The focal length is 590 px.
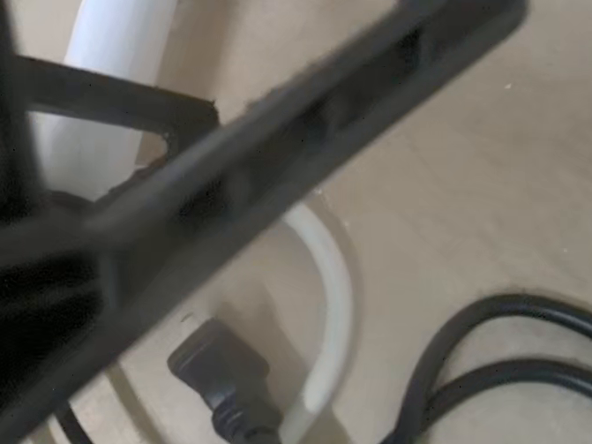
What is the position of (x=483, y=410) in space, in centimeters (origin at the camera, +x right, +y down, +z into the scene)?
(4.3, 4.3, 15.6)

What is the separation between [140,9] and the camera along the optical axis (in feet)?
0.679

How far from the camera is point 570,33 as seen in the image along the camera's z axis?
201 millimetres

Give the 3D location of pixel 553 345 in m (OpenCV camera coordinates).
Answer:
(0.058, 0.029, 0.161)

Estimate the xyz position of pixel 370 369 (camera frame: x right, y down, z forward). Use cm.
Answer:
(1.9, 3.7, 16.6)

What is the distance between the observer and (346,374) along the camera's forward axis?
0.546 ft

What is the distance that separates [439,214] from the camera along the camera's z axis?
0.601ft

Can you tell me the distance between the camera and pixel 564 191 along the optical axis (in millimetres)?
179

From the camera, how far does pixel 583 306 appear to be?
0.164 metres

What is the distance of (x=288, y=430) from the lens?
0.159m

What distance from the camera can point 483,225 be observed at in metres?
0.179

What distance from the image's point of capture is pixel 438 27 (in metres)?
0.075
